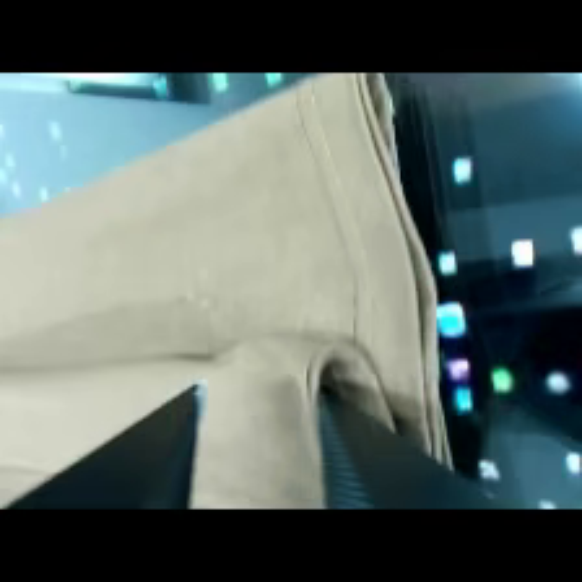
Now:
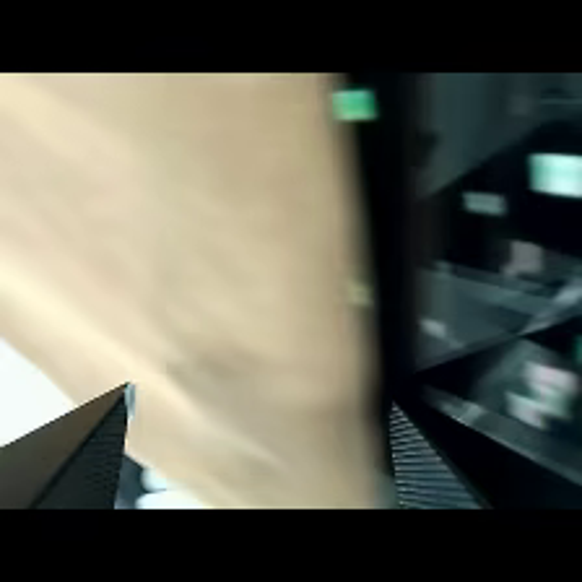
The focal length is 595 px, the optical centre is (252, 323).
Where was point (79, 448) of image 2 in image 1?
on the gripper
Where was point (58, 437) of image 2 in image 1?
on the gripper
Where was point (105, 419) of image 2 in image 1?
on the gripper
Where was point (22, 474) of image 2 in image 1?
on the gripper
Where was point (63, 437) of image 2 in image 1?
on the gripper
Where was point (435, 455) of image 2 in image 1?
on the gripper
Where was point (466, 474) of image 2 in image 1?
on the gripper
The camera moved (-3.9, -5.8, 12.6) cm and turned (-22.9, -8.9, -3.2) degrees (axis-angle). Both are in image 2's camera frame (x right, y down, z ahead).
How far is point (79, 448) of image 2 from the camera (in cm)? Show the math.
In image 1: it moves with the camera, so can't triangulate
Estimated depth ~ 15.0 cm
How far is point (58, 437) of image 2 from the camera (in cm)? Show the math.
In image 1: it moves with the camera, so can't triangulate
Estimated depth ~ 15.0 cm
